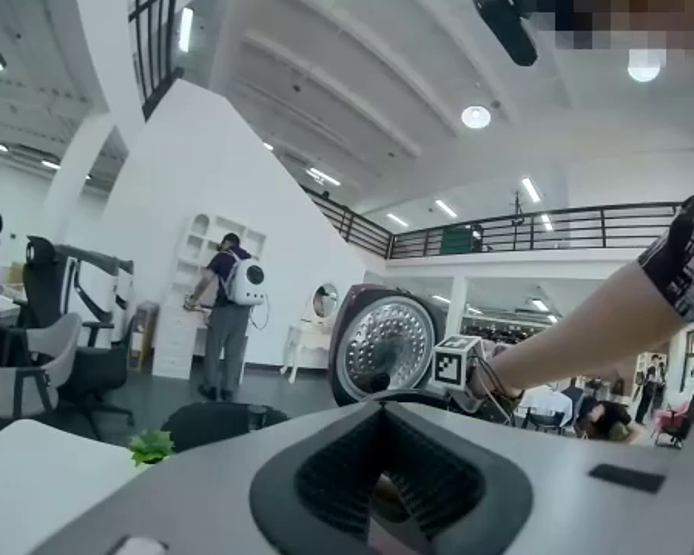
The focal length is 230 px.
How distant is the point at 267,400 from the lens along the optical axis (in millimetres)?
2316

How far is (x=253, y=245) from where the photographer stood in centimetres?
307.4

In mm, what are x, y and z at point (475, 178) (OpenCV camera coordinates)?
(3116, -2514, 4984)

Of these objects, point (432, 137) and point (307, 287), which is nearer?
point (307, 287)

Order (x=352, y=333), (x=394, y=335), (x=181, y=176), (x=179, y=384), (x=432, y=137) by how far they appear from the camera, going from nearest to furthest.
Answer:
1. (x=352, y=333)
2. (x=394, y=335)
3. (x=179, y=384)
4. (x=181, y=176)
5. (x=432, y=137)

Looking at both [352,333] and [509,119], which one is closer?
[352,333]

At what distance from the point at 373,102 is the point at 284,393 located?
6.33m

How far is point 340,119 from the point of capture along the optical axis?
5552 mm

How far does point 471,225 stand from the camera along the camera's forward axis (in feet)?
15.60

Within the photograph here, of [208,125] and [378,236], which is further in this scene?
[378,236]

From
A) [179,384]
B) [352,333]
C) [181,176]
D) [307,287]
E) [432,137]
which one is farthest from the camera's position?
[432,137]

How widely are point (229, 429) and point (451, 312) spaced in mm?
4538

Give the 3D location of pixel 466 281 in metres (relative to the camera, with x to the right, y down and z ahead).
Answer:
(2.436, 0.065, 4.366)

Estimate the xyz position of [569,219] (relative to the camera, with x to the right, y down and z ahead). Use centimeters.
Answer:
(395.6, -111.0, 303.1)

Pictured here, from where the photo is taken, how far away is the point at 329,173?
25.230ft

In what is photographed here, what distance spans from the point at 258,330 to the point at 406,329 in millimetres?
3088

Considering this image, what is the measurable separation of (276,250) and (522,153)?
544.6 centimetres

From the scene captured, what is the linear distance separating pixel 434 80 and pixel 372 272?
4.83 meters

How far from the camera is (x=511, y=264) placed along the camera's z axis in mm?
3512

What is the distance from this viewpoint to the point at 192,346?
2.24 meters

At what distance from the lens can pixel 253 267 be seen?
82.08 inches

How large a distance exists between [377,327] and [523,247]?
198.99 inches

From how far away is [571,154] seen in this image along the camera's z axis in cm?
310.7
